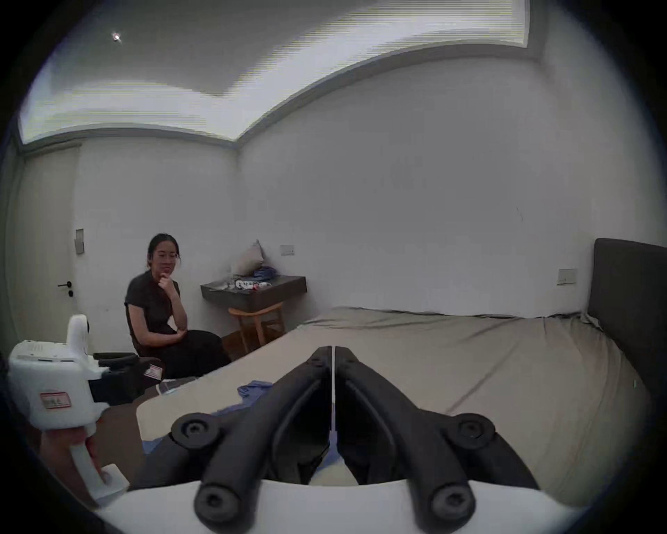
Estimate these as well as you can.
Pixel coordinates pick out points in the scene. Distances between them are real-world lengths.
Can you measure the spot at pixel column 228, row 222 to the spot at pixel column 161, row 285?
143.2 centimeters
From where this photo was taken, how far away is the spot at pixel column 435, row 235?
110.7 centimeters
How far away does the spot at pixel column 369, row 364 sit from the point where this was shot?
77.6 centimeters
Are the camera and the spot at pixel column 161, row 285 more than 50 centimeters apart? Answer yes or no.
yes
